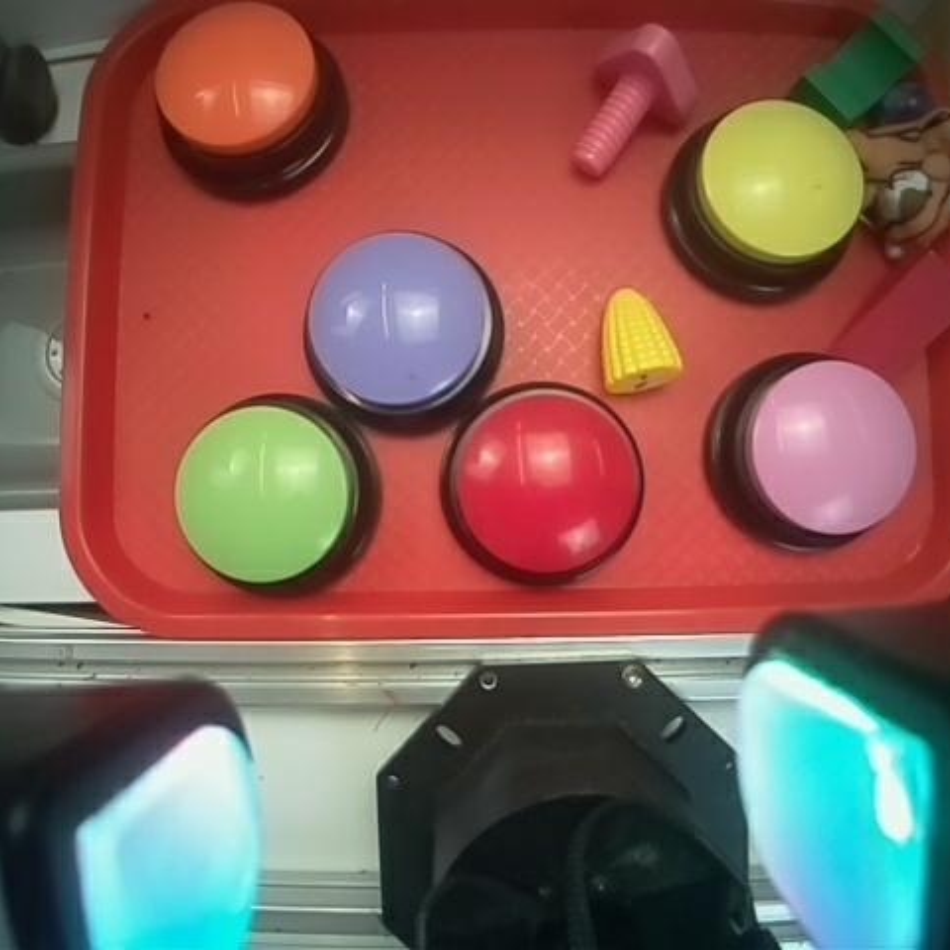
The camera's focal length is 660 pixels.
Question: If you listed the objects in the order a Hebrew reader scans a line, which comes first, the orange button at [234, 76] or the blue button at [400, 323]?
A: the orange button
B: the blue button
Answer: B

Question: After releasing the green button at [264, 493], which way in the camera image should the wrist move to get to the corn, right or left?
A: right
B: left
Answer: A

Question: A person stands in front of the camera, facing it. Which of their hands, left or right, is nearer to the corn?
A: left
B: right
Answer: A

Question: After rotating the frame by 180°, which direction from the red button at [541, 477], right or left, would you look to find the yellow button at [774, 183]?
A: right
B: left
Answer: B

